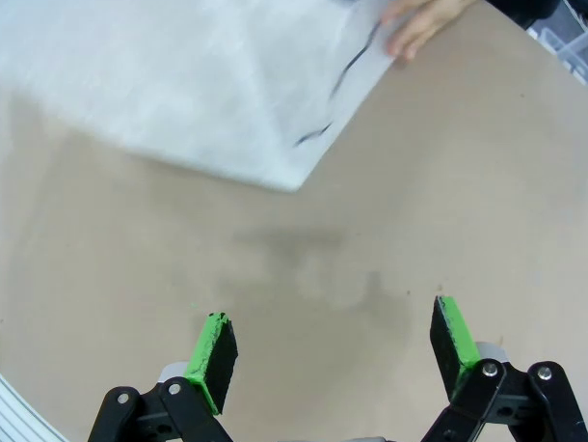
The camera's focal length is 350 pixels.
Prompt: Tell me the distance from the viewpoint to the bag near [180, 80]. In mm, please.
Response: around 256 mm

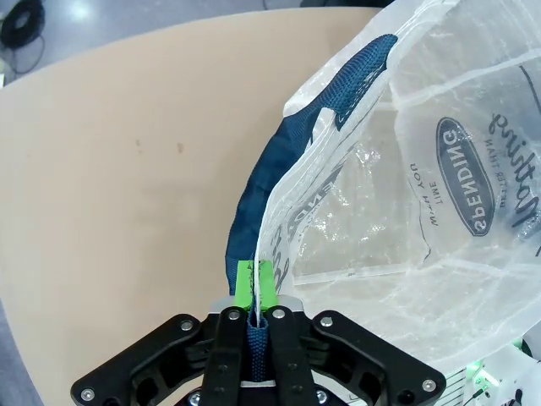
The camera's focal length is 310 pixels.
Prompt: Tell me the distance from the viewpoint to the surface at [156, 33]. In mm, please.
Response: around 380 mm

